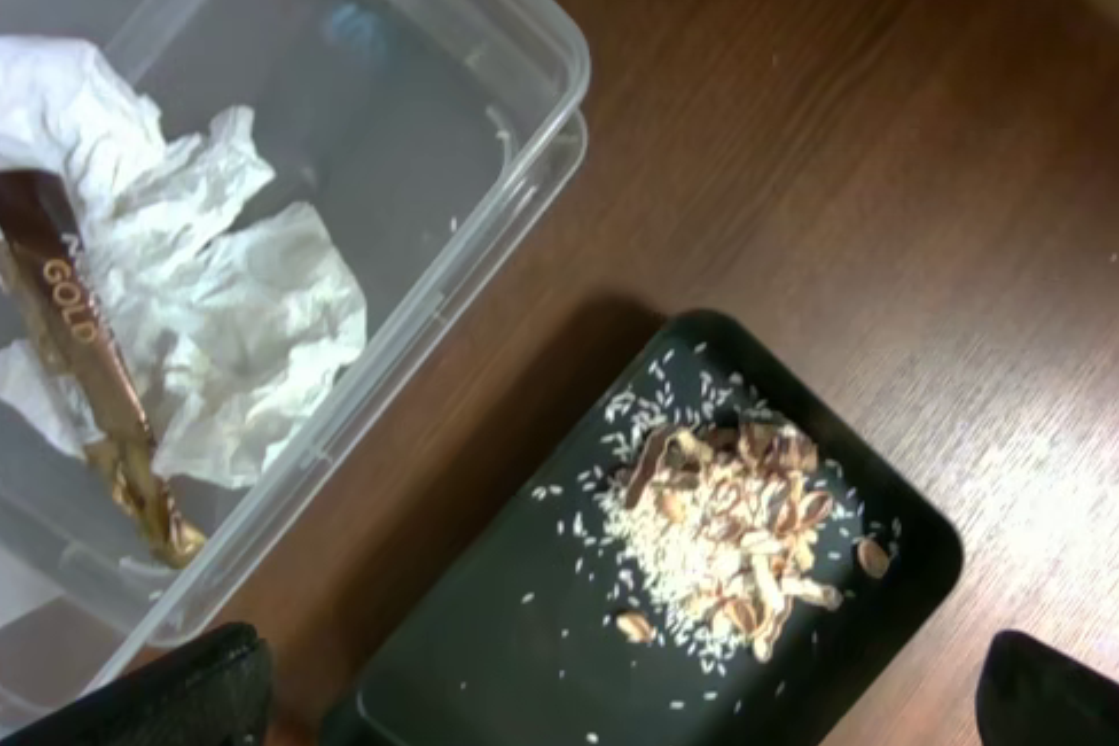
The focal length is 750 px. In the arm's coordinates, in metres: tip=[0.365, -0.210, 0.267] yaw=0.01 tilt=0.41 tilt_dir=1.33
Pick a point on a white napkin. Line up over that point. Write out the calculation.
White napkin: at (230, 306)
Spot straight below the gripper: (564, 447)
Offset right in the picture: about -0.146 m
Offset up in the picture: about 0.064 m
Picture right, in the arm's axes = (cos(yaw), sin(yaw)) = (cos(0.01), sin(0.01)) = (1.000, 0.010)
Picture up, in the arm's axes = (-sin(yaw), cos(yaw)) = (-0.010, 1.000)
Move = offset right * picture right + offset up * picture up = -0.146 * (1.000, 0.010) + 0.064 * (-0.010, 1.000) = (-0.147, 0.063) m
New position = tip + move = (0.365, -0.210) + (-0.147, 0.063) = (0.218, -0.147) m
Distance to move = sqrt((-0.147)^2 + 0.063^2) = 0.160 m
Already lined up (within 0.02 m)? 0.160 >= 0.02, so no
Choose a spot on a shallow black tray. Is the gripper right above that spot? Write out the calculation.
Shallow black tray: at (459, 726)
Spot straight below the gripper: (564, 447)
Offset right in the picture: about -0.051 m
Offset up in the picture: about -0.139 m
Picture right, in the arm's axes = (cos(yaw), sin(yaw)) = (cos(0.01), sin(0.01)) = (1.000, 0.010)
Picture up, in the arm's axes = (-sin(yaw), cos(yaw)) = (-0.010, 1.000)
Move = offset right * picture right + offset up * picture up = -0.051 * (1.000, 0.010) + (-0.139) * (-0.010, 1.000) = (-0.050, -0.140) m
New position = tip + move = (0.365, -0.210) + (-0.050, -0.140) = (0.315, -0.350) m
Distance to move = sqrt((-0.050)^2 + (-0.140)^2) = 0.149 m
Lined up (within 0.02 m)? 0.149 >= 0.02, so no
